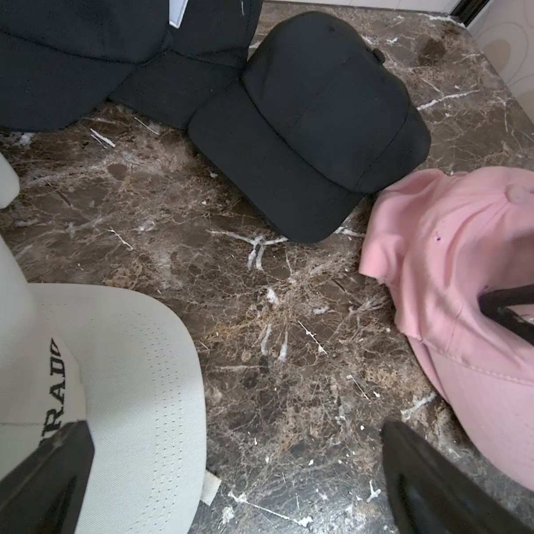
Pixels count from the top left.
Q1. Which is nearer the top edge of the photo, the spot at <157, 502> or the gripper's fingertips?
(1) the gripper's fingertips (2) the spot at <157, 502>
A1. 1

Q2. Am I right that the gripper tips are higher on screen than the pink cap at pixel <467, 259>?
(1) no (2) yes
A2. 1

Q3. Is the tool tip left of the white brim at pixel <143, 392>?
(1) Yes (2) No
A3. 2

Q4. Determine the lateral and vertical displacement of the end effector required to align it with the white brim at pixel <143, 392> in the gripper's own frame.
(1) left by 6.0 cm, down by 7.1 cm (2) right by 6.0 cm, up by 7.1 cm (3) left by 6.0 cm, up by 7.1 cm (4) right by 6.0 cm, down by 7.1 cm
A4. 1

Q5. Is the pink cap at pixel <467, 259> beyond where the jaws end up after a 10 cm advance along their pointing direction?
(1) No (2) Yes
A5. 2

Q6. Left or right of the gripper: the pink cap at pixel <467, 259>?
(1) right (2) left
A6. 1

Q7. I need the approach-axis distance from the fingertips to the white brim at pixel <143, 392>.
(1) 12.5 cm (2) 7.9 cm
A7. 2

